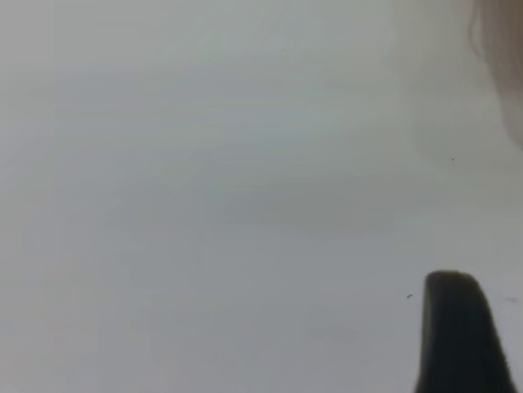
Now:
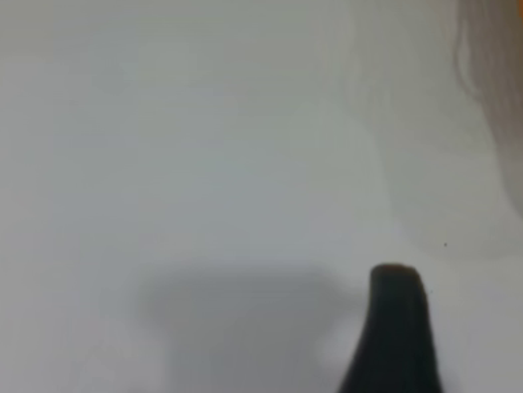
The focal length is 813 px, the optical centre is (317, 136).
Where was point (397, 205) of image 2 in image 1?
[416, 128]
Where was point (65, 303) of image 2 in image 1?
[149, 173]
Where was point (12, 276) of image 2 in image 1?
[111, 151]
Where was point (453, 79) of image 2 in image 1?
[466, 45]
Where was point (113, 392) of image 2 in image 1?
[177, 240]
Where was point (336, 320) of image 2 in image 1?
[360, 205]
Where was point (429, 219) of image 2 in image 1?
[441, 139]
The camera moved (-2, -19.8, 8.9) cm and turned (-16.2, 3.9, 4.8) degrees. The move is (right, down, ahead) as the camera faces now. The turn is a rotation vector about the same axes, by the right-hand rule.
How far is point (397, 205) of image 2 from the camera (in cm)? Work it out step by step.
Same point in image 1: (416, 128)
Lens distortion: small
With the camera's turn undone = (416, 128) rotated by (16.2, -3.9, -4.8) degrees = (352, -114)
Parallax in y = -114 - 205 = -319 px
Pixels from centre = -114 - 136 = -250 px
Depth = (focal length * move down - pixels from centre * move ahead) / parallax = (813 * (-19.8) - (-250) * 8.9) / (-319) = (-16097.4 - (-2225)) / (-319) = -13872.4 / (-319) = 43.5 cm
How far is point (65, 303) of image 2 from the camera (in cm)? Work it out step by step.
Same point in image 1: (149, 173)
Lens distortion: small
With the camera's turn undone = (149, 173) rotated by (16.2, -3.9, -4.8) degrees = (79, -45)
Parallax in y = -45 - 303 = -348 px
Pixels from centre = -45 - 136 = -181 px
Depth = (focal length * move down - pixels from centre * move ahead) / parallax = (813 * (-19.8) - (-181) * 8.9) / (-348) = (-16097.4 - (-1610.9)) / (-348) = -14486.5 / (-348) = 41.6 cm
